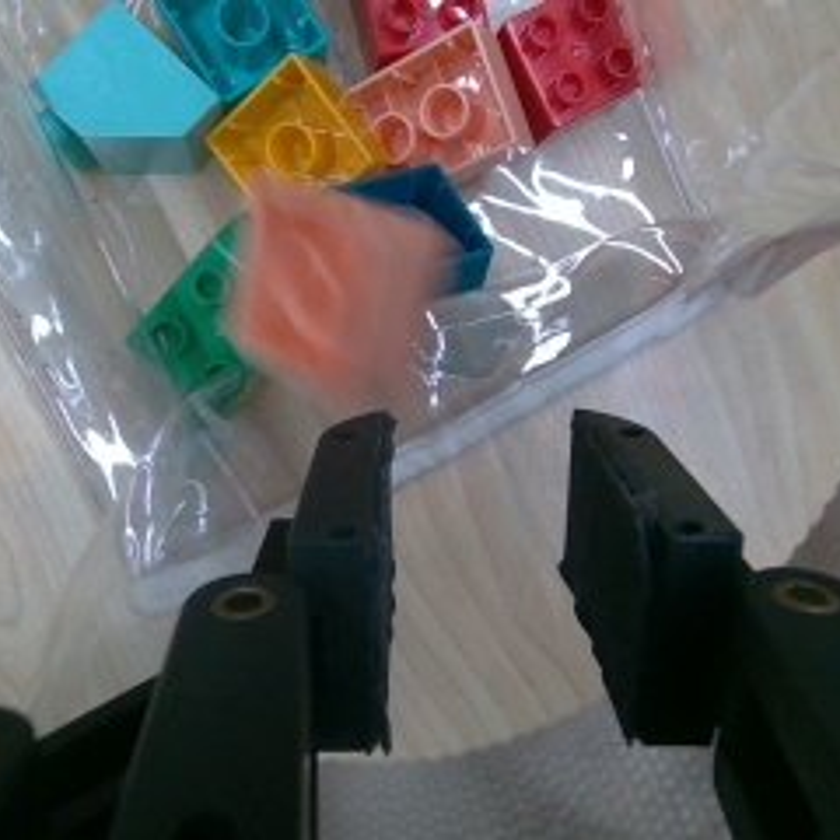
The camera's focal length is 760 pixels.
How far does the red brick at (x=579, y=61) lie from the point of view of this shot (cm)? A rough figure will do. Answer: I'd say 21 centimeters.
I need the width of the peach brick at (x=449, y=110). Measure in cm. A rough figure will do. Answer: roughly 4 centimeters
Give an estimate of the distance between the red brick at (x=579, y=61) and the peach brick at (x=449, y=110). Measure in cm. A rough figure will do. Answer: They're about 4 centimeters apart.
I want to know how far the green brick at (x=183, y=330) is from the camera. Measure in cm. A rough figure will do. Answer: Roughly 19 centimeters.
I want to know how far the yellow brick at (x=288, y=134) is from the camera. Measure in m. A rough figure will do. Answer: 0.19 meters or so.
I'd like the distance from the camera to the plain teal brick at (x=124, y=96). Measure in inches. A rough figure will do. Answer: 7 inches from the camera.
